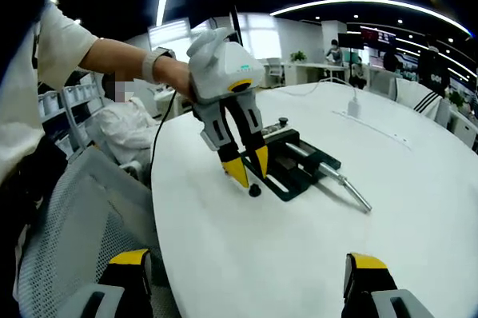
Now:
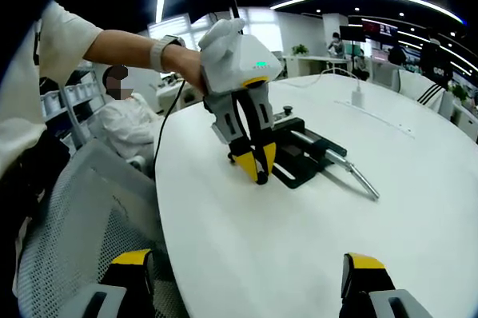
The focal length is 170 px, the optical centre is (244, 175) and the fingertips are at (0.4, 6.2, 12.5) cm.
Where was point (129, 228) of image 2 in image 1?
[125, 234]
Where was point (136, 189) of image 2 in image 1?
[132, 197]
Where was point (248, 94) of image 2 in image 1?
[236, 101]
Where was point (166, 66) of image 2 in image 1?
[157, 77]
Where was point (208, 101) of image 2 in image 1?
[197, 108]
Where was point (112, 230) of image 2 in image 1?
[109, 236]
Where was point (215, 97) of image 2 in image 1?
[203, 104]
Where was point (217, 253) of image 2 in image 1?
[210, 260]
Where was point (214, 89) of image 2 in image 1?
[202, 96]
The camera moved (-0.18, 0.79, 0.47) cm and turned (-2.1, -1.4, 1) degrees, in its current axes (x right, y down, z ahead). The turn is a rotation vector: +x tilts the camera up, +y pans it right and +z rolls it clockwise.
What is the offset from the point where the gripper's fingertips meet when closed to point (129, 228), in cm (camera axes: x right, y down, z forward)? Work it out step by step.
In image 1: (125, 234)
Lens distortion: too large to triangulate
Depth ≈ 20.6 cm
Right of the camera ≈ -17.4 cm
Down from the camera ≈ 7.9 cm
Offset = (right, down, depth) − fingertips = (-17.4, 7.9, 20.6) − (0.4, 6.2, 12.5) = (-17.8, 1.7, 8.1) cm
Between the fingers? no
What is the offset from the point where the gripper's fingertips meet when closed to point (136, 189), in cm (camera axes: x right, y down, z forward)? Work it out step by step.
In image 1: (132, 197)
Lens distortion: too large to triangulate
Depth ≈ 26.7 cm
Right of the camera ≈ -19.9 cm
Down from the camera ≈ 2.6 cm
Offset = (right, down, depth) − fingertips = (-19.9, 2.6, 26.7) − (0.4, 6.2, 12.5) = (-20.3, -3.6, 14.2) cm
Between the fingers? no
